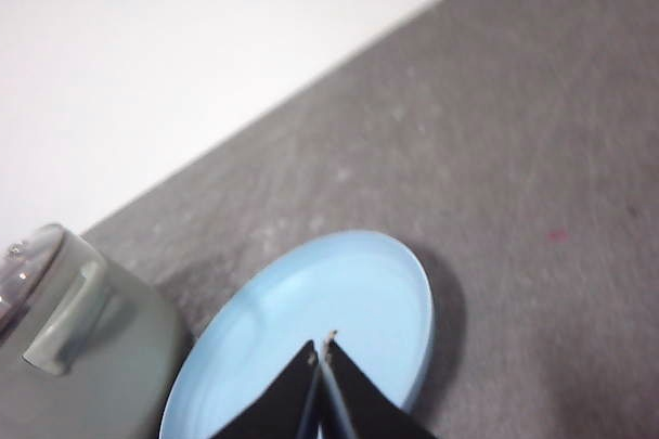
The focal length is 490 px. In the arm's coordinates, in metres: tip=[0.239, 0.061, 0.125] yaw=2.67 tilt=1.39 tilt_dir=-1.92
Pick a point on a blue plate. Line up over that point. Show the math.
Blue plate: pixel (323, 298)
Where the gripper would land: below the picture
Error right in the picture ≈ -0.066 m
Error up in the picture ≈ 0.177 m
Picture right, in the arm's axes = (cos(yaw), sin(yaw)) = (cos(2.67), sin(2.67)) = (-0.891, 0.454)
Picture up, in the arm's axes = (-sin(yaw), cos(yaw)) = (-0.454, -0.891)
Move = error right × picture right + error up × picture up = -0.066 × (-0.891, 0.454) + 0.177 × (-0.454, -0.891) = (-0.022, -0.188) m
Goal = tip + move = (0.239, 0.061) + (-0.022, -0.188) = (0.217, -0.127) m
Distance to move = √((-0.022)² + (-0.188)²) = 0.189 m
Lined up to begin with (within 0.02 m)? 0.189 ≥ 0.02, so no
